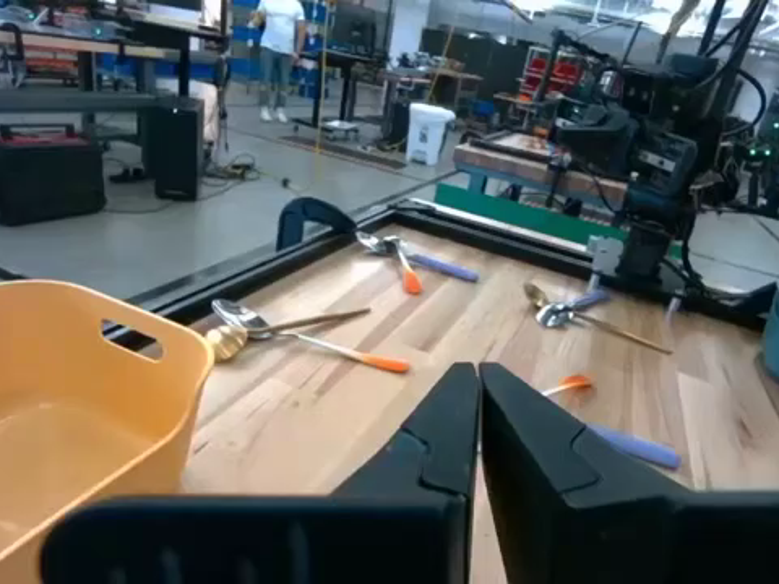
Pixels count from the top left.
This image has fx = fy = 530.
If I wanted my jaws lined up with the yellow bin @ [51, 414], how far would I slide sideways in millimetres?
Left by 239 millimetres.

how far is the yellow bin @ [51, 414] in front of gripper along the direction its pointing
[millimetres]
172 millimetres.

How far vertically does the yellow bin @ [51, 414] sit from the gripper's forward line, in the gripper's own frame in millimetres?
Down by 117 millimetres.

